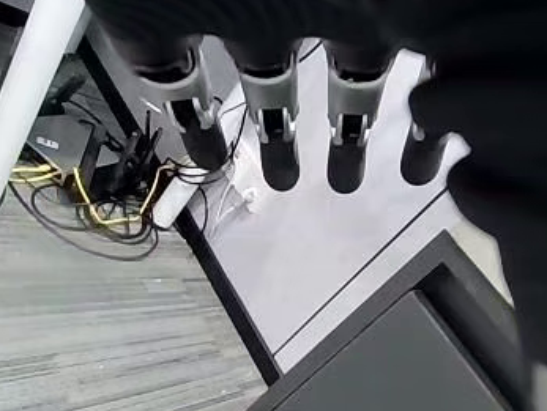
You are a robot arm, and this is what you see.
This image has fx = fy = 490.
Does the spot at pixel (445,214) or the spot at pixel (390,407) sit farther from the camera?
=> the spot at pixel (445,214)
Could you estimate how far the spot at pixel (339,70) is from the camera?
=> 140 millimetres
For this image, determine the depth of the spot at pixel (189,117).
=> 161 millimetres
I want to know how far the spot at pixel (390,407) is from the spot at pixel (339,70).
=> 278 millimetres
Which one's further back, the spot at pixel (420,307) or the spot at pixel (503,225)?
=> the spot at pixel (420,307)
